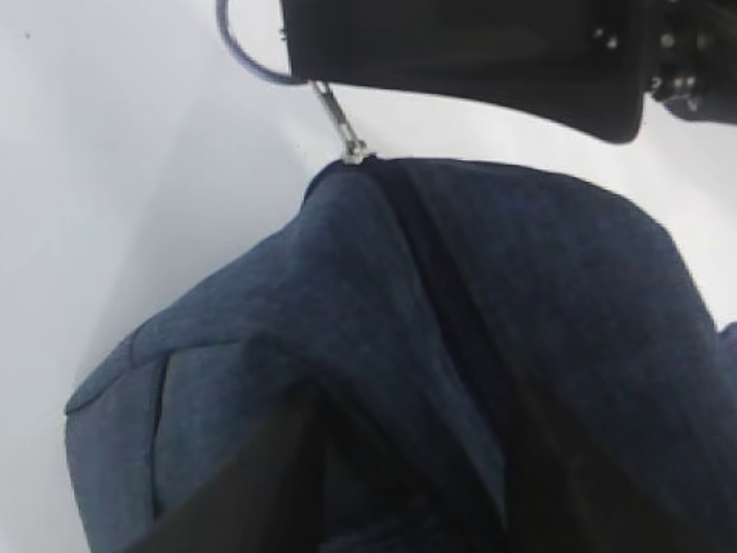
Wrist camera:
Depth to the spot at pixel (551, 108), please. Round it.
Around 0.17m.
Depth to the spot at pixel (187, 287), please. Round it.
Around 0.29m.
Depth to the spot at pixel (697, 518), please. Round it.
Around 0.11m.
Depth to the spot at pixel (230, 202), please. Round it.
Around 0.30m.
Depth to the spot at pixel (26, 278), please. Round it.
Around 0.27m.
Depth to the spot at pixel (518, 0), please. Round it.
Around 0.16m.
How distant is the spot at pixel (26, 278) from the spot at pixel (187, 287)? Round it.
Around 0.05m.
What depth does the camera see the spot at pixel (481, 153) at? Round it.
Around 0.35m.
